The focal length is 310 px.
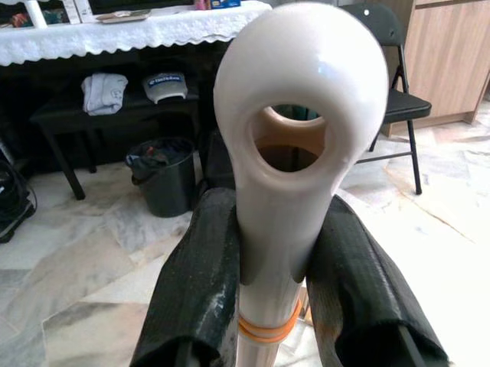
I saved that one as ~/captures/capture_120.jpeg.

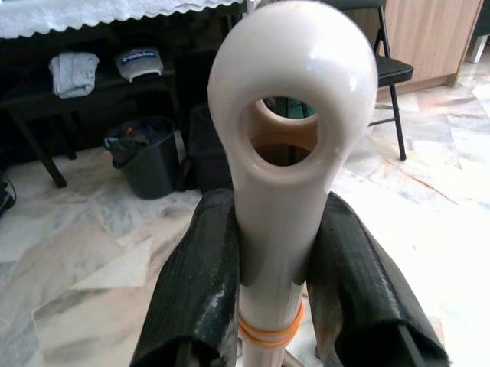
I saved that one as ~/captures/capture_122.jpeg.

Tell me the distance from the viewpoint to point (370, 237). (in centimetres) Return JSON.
{"estimate_cm": 7.2}
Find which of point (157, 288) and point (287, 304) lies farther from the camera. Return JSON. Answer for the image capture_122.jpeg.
{"estimate": "point (287, 304)"}
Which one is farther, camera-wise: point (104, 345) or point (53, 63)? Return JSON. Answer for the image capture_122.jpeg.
{"estimate": "point (53, 63)"}
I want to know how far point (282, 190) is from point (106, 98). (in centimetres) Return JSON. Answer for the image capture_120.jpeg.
{"estimate_cm": 132.6}
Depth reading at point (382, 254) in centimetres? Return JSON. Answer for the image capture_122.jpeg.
{"estimate_cm": 6.7}
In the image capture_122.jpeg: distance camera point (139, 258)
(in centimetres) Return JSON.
{"estimate_cm": 104.7}
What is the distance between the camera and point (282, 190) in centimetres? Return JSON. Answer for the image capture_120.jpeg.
{"estimate_cm": 6.1}
